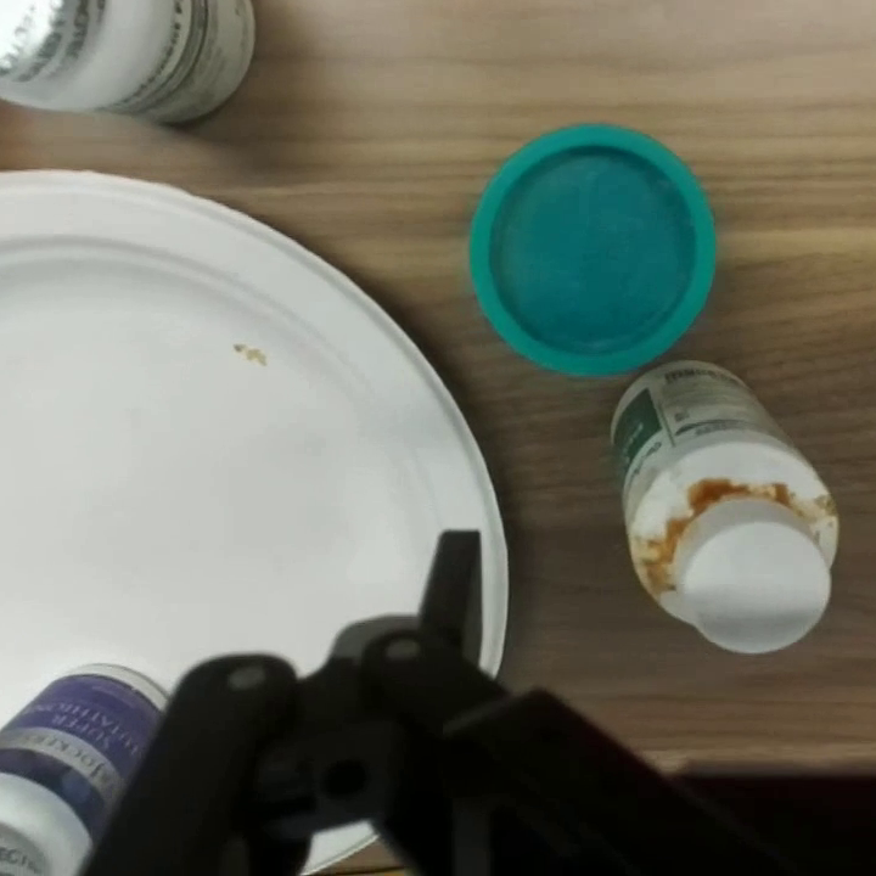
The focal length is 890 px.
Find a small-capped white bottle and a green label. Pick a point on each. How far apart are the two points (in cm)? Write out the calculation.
Small-capped white bottle: pixel (726, 500), depth: about 16.8 cm
Green label: pixel (640, 424), depth: about 21.2 cm
Gap across the image: about 1.9 cm
Depth gap = 21.2 - 16.8 = 4.4 cm
Total distance = sqrt(gap across the image^2 + depth gap^2) = sqrt(1.9^2 + 4.4^2) = 4.8 cm
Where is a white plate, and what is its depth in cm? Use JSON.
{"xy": [121, 458], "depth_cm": 25.5}
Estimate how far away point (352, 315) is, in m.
0.224
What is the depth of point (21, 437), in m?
0.254
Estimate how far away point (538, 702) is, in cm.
9.7
